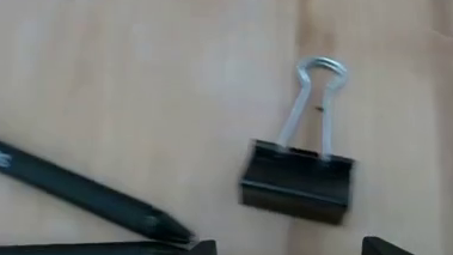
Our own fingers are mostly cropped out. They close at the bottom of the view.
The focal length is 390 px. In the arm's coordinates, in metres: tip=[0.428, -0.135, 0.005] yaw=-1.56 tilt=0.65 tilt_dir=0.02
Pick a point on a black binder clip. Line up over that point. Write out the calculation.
Black binder clip: pixel (298, 186)
Spot straight below the gripper: (284, 254)
Gap right in the image ≈ 0.004 m
Gap up in the image ≈ 0.019 m
Image right, in the arm's axes = (cos(yaw), sin(yaw)) = (cos(-1.56), sin(-1.56)) = (0.011, -1.000)
Image up, in the arm's axes = (-sin(yaw), cos(yaw)) = (1.000, 0.011)
Move = gap right · image right + gap up · image up = 0.004 · (0.011, -1.000) + 0.019 · (1.000, 0.011) = (0.019, -0.004) m
Target = tip + move = (0.428, -0.135) + (0.019, -0.004) = (0.447, -0.139) m
Length of the move = √(0.019² + (-0.004)²) = 0.019 m
Lined up before moving (within 0.02 m)? 0.019 < 0.02, so yes
